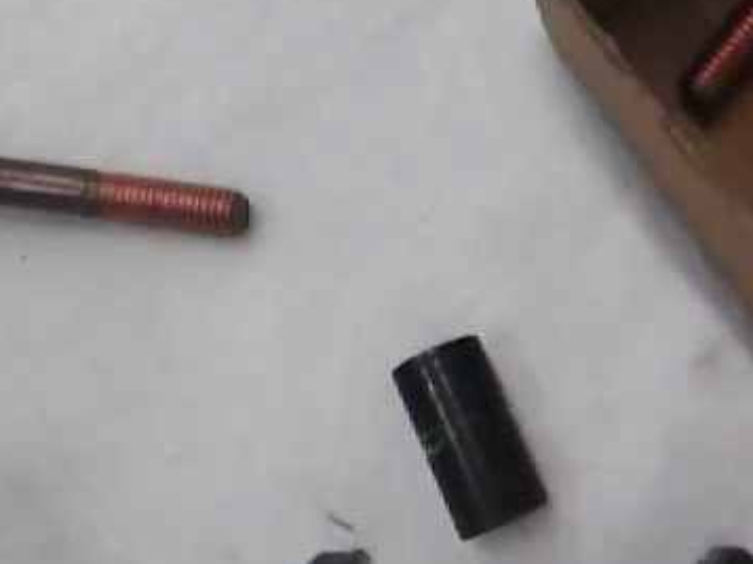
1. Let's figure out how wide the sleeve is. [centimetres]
1.8 centimetres
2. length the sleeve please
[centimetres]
3.5 centimetres
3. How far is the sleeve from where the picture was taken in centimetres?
18.8 centimetres
